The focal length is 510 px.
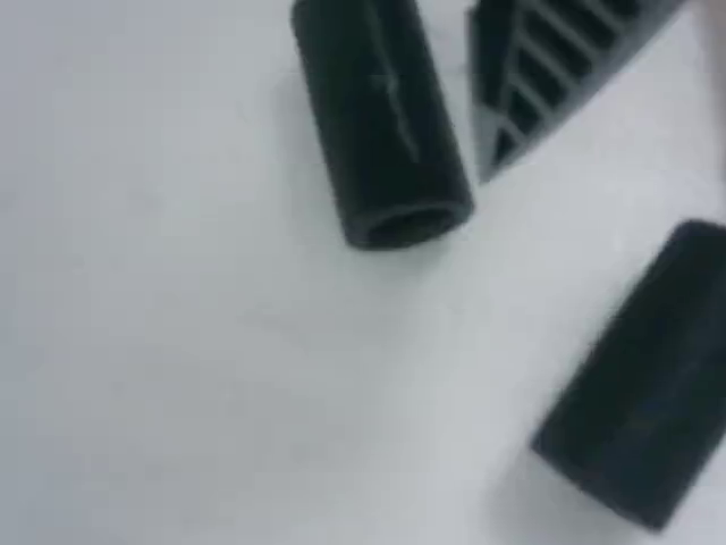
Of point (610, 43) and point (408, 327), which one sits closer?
point (610, 43)

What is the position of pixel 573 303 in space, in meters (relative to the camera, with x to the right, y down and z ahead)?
(0.058, 0.009, 0.150)

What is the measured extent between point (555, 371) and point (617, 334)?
0.025 metres

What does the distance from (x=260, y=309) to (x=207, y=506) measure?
69 mm

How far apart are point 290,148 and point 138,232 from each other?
52 millimetres

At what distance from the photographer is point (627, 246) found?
0.146 metres

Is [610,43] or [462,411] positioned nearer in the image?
[610,43]

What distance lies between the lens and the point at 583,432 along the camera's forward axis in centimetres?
13.2

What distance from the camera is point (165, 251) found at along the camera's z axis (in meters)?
0.154

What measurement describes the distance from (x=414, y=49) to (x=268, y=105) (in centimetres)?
5.1

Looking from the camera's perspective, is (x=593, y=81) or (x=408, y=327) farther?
(x=408, y=327)

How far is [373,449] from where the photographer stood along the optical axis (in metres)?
0.160

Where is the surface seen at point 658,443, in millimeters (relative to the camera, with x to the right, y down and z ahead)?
(70, 42, 127)

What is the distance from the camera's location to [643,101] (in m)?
0.139

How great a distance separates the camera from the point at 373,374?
0.156m

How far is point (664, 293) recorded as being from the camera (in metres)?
0.130

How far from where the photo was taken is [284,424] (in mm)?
161
